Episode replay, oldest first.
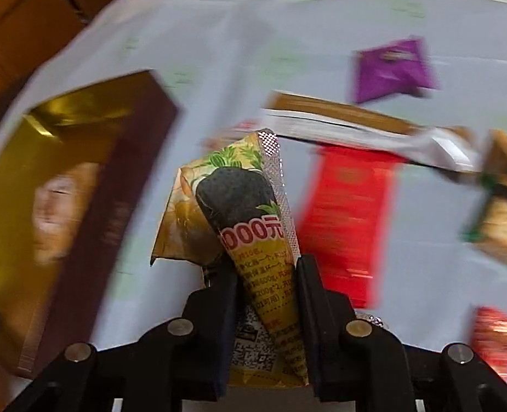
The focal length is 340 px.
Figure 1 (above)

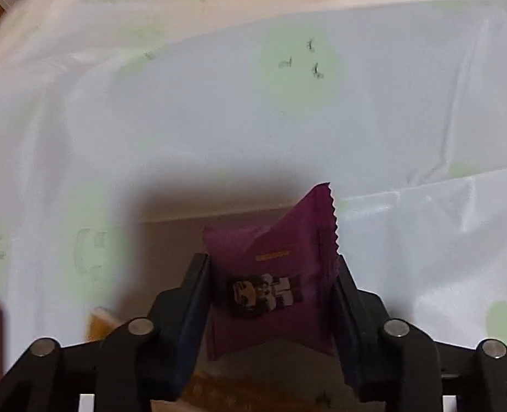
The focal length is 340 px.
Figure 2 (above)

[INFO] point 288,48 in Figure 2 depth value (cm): 18.7
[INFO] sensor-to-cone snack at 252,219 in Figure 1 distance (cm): 10.9
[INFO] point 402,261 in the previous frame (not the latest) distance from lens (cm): 18.0
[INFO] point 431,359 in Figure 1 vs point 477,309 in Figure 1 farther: point 477,309 in Figure 1
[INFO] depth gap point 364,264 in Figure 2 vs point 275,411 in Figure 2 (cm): 2.2
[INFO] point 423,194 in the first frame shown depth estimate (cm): 19.4
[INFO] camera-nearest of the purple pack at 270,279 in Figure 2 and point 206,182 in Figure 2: purple pack at 270,279 in Figure 2
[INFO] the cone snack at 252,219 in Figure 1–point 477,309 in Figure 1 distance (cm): 14.0
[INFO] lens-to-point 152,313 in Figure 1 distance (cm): 21.6
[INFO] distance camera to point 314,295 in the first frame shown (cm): 9.2
